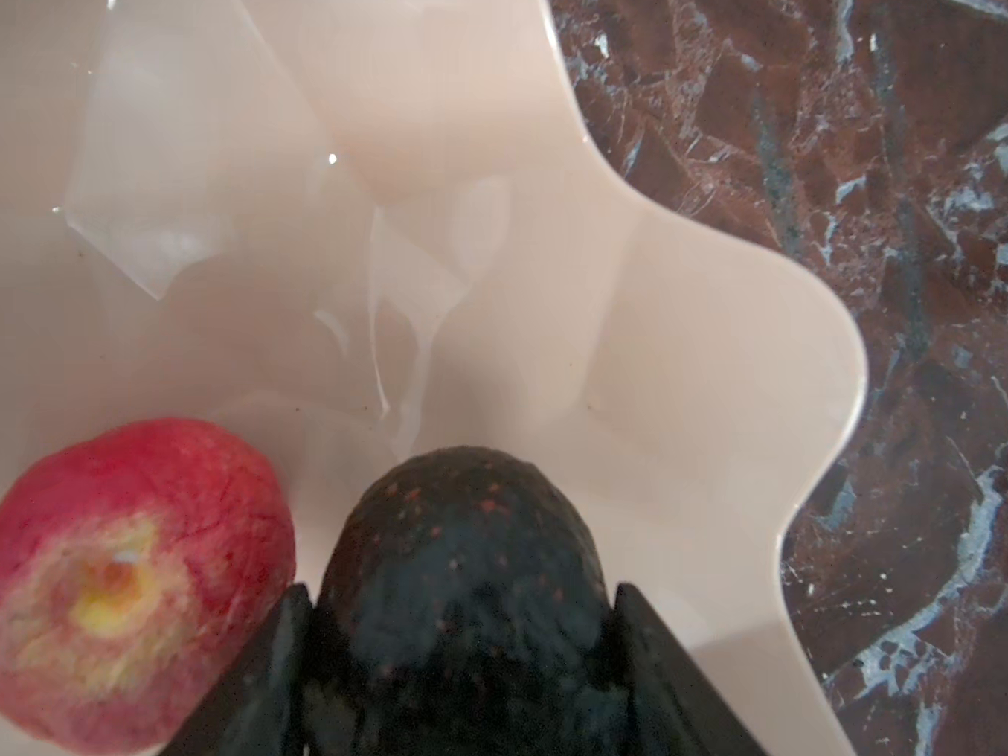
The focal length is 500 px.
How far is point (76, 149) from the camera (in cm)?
9.7
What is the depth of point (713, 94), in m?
0.17
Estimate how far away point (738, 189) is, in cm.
16.6
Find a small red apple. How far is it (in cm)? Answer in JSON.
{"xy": [134, 551], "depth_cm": 8.4}
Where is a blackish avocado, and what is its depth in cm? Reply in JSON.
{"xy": [461, 657], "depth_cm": 6.9}
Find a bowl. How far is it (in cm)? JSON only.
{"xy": [248, 192], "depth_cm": 11.1}
